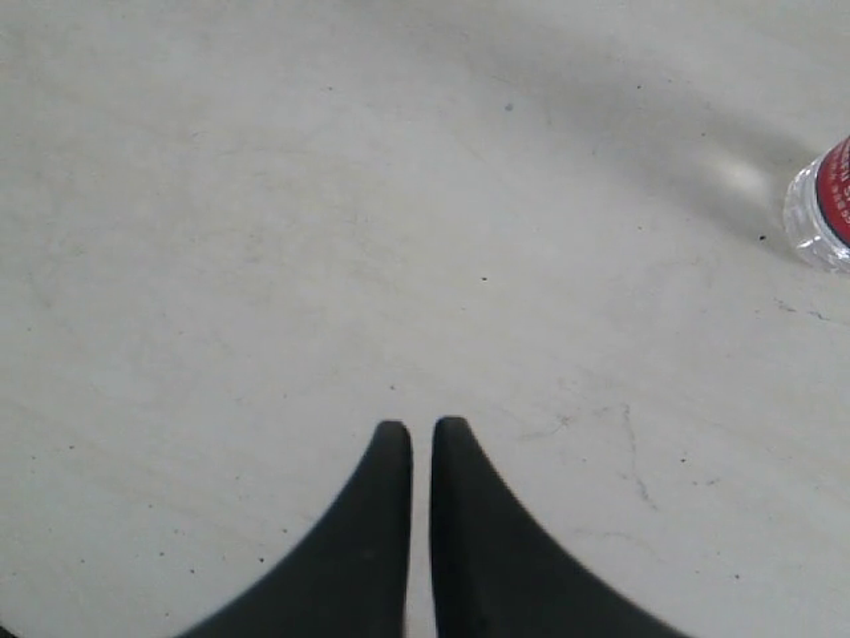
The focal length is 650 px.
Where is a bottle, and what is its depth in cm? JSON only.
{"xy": [818, 192], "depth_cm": 30.8}
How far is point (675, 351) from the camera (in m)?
0.327
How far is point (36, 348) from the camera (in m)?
0.337
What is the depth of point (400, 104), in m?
0.369
